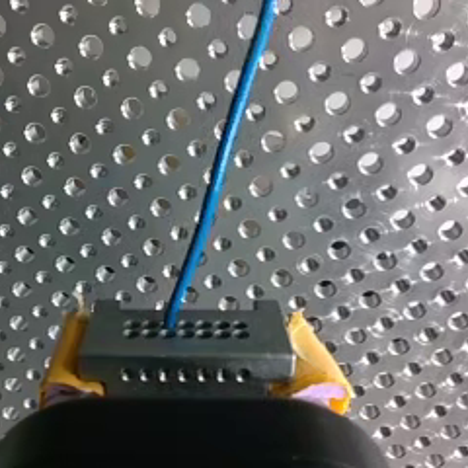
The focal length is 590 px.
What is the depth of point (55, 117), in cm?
25.1
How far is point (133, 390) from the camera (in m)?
0.12
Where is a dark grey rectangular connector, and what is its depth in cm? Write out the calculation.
Location: (225, 353)
Endpoints: (80, 349), (291, 349)
Span in the image = 291 - 80 = 211 px
Actual span ~ 4.1 cm
Distance = focal length * actual span / span in the image = 590 * 4.1 / 211 = 11.5 cm
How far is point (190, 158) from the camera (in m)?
0.25
